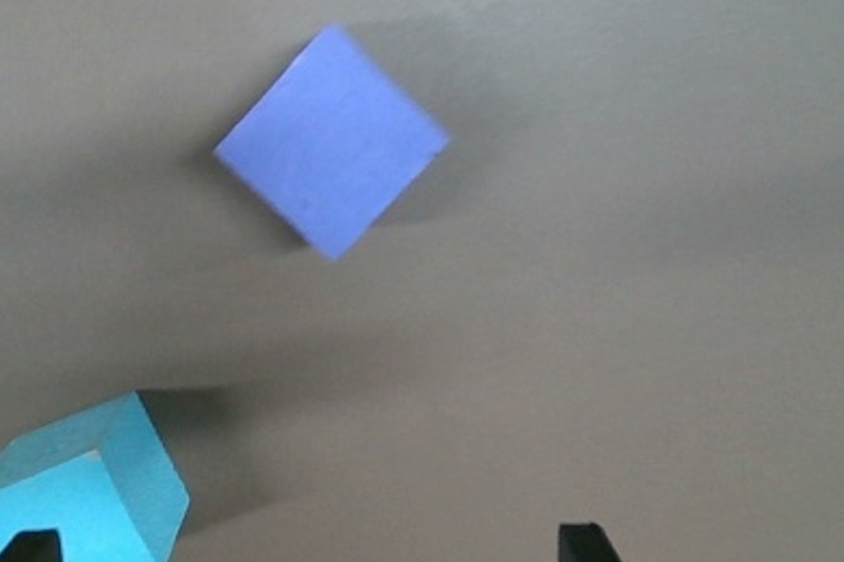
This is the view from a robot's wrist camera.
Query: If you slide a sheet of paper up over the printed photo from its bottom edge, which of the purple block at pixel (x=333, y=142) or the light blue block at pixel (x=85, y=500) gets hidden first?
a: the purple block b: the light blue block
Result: b
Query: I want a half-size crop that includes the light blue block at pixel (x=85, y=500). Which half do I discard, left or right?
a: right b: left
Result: a
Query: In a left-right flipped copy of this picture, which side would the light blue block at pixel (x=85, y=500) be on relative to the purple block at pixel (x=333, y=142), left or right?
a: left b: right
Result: b
